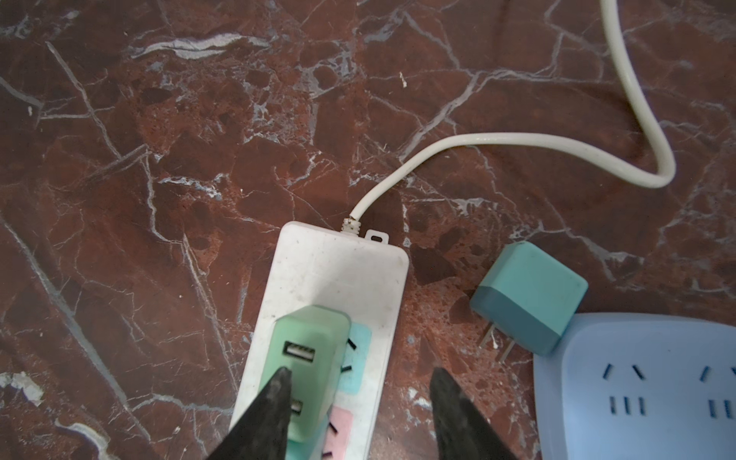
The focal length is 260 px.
Query: If a gripper meant to grasp the leftmost of the white power strip or the loose teal plug at pixel (529,298) in the image slipped onto the other one, which did it end up grasping?
Result: the loose teal plug
Query: If the robot finishes with the light green plug at pixel (307,358) and moves on to the loose teal plug at pixel (529,298), is its sideways motion in the image to the right or left?
Result: right
Query: To keep the part of the light blue socket board at pixel (637,378) in the shot while discarding one half, right or left, which half goes?
Result: left
Query: Which wording, farther from or closer to, turns 'the white power strip is ___ the lens than the light green plug at pixel (307,358)' into an incorrect statement?
Result: closer to
Query: Would a line sliding down from the top of the photo reach the white power strip before the light green plug at pixel (307,358)?
Result: yes
